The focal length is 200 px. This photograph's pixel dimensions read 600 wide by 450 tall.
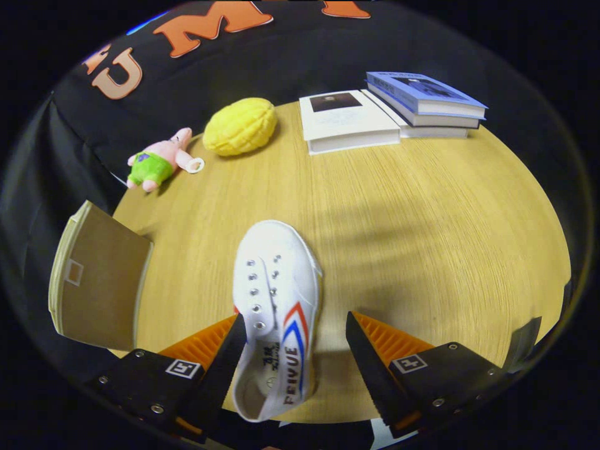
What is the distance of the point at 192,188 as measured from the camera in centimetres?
40.8

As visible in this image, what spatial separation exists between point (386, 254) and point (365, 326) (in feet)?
0.407

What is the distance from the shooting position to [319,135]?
0.317m

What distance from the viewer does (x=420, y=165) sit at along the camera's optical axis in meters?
0.272

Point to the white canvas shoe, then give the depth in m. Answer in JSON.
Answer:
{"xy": [274, 299], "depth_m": 0.176}

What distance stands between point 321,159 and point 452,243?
251 mm

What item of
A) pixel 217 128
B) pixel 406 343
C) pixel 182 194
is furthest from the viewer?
pixel 182 194

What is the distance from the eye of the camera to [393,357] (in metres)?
0.075

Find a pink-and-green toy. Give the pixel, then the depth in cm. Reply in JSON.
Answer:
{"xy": [158, 160], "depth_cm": 41.3}

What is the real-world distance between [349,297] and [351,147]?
27.7 centimetres

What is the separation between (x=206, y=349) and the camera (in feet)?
0.285

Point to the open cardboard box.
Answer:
(96,281)

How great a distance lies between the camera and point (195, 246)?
1.031 feet

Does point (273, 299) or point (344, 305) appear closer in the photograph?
point (273, 299)

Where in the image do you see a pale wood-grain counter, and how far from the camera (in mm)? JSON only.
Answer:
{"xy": [419, 212], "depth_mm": 236}

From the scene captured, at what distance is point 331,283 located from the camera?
22.2cm

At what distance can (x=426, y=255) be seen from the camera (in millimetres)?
206

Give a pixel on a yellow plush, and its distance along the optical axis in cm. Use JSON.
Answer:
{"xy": [239, 125], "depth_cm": 34.2}

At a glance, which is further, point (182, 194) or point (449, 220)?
point (182, 194)

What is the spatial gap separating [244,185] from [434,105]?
14.71 inches

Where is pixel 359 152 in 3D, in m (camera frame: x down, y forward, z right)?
(-0.141, 0.316, 0.099)

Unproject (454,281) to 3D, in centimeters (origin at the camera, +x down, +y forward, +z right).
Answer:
(7.1, 17.7, 17.8)
